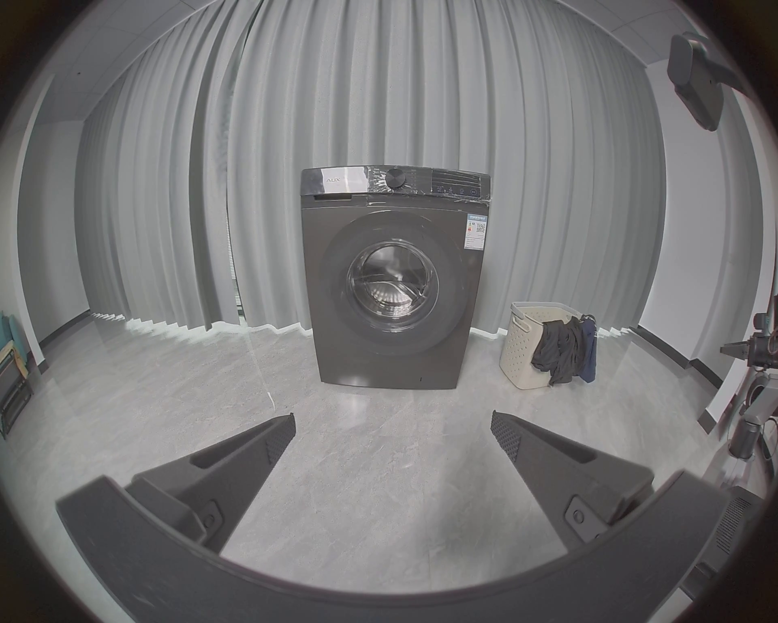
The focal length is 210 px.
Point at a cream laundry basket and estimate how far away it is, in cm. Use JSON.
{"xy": [511, 362], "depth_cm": 89.3}
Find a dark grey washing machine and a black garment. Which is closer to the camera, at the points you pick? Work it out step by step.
Dark grey washing machine: at (393, 239), depth ≈ 60.5 cm
Black garment: at (560, 353), depth ≈ 69.2 cm
Comparison: 60.5 < 69.2
Closer: dark grey washing machine
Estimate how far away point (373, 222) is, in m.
0.59
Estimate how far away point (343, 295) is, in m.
0.68
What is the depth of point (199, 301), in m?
1.05
